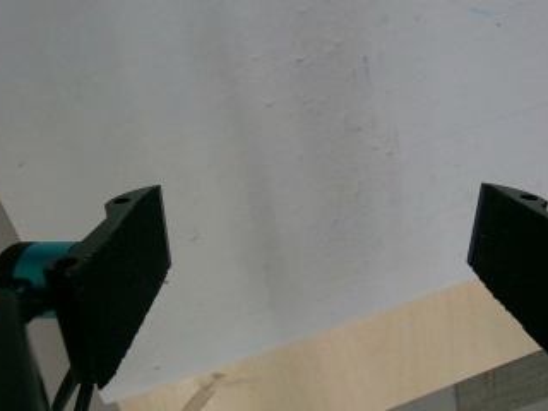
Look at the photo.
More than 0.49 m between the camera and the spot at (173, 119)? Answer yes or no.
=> no
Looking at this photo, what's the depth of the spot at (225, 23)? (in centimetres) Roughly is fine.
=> 22 cm
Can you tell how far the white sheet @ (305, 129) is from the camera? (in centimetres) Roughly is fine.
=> 24 cm
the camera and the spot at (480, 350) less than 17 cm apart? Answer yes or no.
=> no
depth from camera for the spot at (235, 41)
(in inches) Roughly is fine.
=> 9 in
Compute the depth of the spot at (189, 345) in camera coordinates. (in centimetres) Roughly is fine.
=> 27 cm
